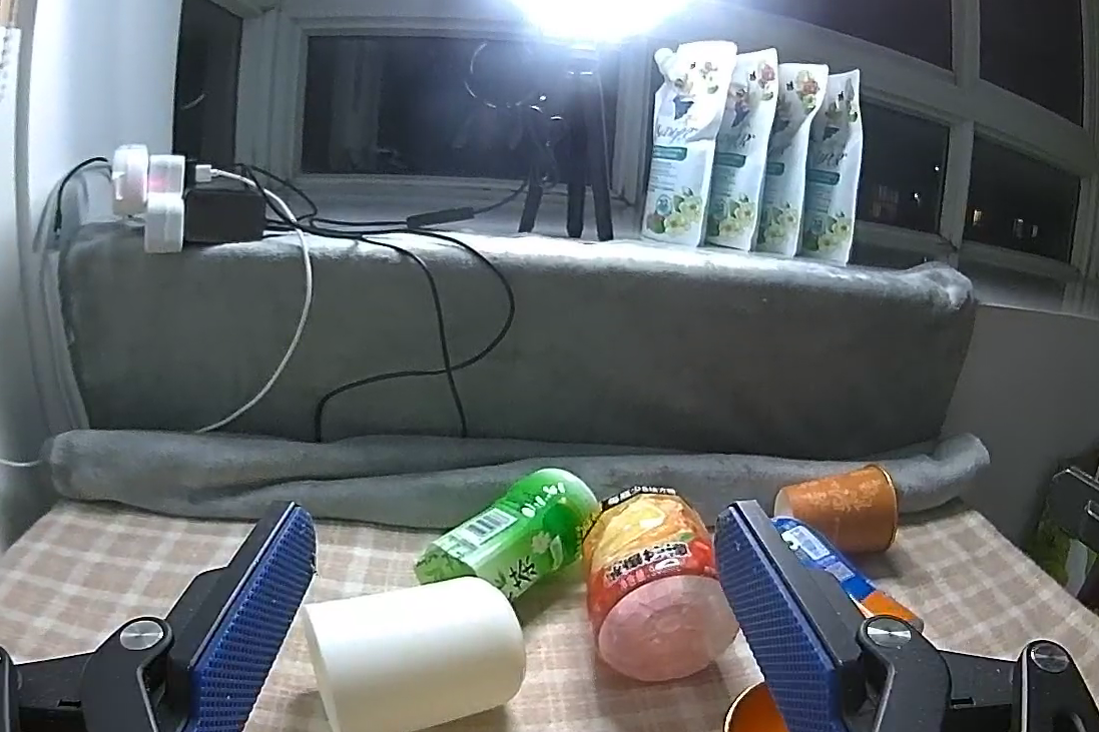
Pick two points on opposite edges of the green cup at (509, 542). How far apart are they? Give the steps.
Real size ≈ 5.7 cm
Endpoints: (484, 508), (539, 583)
Size in pixels = √((539 − 484)² + (583 − 508)²) = 93 px
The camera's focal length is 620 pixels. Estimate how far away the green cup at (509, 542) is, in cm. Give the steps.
Depth = focal length × real size / size in pixels = 620 × 5.7 / 93 = 38.0 cm
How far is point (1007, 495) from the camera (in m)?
0.563
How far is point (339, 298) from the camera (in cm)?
43.6
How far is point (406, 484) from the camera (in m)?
0.435
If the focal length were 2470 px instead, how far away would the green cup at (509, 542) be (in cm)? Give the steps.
Depth = focal length × real size / size in pixels = 2470 × 5.7 / 93 = 151.4 cm
